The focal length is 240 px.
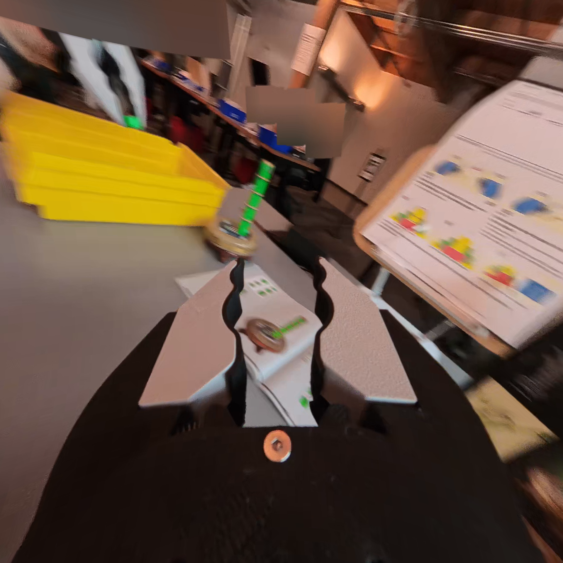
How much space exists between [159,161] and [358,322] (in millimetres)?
633

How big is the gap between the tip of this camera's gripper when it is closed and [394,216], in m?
0.384

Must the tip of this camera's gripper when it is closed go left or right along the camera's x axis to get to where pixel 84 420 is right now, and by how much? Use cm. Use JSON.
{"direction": "left", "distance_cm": 4.7}

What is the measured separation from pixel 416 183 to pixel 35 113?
668 millimetres

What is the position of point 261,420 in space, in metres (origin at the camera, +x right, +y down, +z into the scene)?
(-0.021, 0.149, 0.253)

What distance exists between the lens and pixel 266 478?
0.045 m

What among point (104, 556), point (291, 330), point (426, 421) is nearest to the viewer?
point (104, 556)

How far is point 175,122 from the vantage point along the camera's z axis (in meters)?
3.331

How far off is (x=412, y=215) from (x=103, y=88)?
1.584ft

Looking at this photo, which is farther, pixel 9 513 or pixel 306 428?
pixel 9 513

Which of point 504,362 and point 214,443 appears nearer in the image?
point 214,443

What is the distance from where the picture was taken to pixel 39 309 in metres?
0.242

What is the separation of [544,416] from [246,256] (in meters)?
0.463

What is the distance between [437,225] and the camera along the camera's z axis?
41.3cm

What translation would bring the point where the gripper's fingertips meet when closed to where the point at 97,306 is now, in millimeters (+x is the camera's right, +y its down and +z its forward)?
(-209, 42, 117)

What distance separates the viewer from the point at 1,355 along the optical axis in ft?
0.657

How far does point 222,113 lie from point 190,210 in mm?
2658

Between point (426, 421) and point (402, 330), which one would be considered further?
point (402, 330)

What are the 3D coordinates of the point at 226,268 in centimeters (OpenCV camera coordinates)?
(-2.8, -0.7, 12.1)

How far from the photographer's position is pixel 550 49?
9.112ft

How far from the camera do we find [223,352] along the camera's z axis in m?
0.076

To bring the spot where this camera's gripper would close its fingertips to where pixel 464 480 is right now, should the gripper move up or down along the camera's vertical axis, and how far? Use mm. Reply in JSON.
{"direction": "down", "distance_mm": 54}

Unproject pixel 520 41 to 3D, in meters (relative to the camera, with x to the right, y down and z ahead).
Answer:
(2.944, -2.948, 2.905)

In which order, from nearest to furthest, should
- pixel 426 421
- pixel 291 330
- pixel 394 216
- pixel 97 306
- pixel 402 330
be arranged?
pixel 426 421, pixel 402 330, pixel 97 306, pixel 291 330, pixel 394 216

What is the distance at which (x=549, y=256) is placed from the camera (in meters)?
0.338

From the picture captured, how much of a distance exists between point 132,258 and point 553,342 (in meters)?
0.535

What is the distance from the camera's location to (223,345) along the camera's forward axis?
0.257 feet
